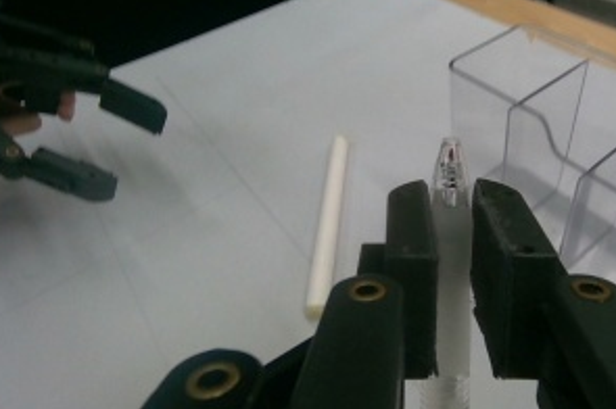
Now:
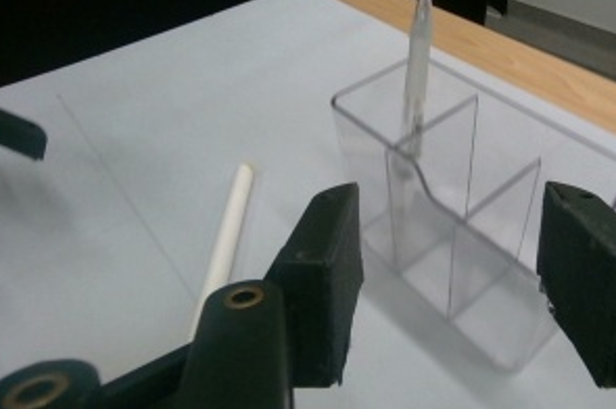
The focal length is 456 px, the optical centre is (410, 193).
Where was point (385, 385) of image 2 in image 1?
hidden
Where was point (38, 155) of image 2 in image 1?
[157, 130]
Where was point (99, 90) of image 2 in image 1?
[193, 72]
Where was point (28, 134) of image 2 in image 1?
[151, 110]
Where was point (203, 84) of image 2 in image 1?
[289, 65]
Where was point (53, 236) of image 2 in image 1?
[170, 201]
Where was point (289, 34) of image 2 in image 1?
[364, 17]
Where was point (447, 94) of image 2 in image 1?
[555, 59]
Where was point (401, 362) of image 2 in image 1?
hidden
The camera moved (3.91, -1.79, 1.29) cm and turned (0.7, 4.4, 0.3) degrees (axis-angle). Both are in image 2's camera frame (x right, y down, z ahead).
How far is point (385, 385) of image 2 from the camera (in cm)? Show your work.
In image 1: hidden, so can't triangulate
Depth ≈ 22.1 cm
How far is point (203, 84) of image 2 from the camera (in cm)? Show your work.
In image 1: (289, 65)
Lens distortion: small
Corrected for the turn = (289, 65) rotated by (-0.7, -4.4, -0.3) degrees = (250, 69)
Shift in x = 250 − 203 = 47 px
Pixels from centre = 250 − 410 = -160 px
Depth = (focal length × move right − pixels from centre × move ahead) / shift = (456 × 3.91 − (-160) × 1.29) / 47 = (1782.96 − (-206.4)) / 47 = 1989.36 / 47 = 42.3 cm
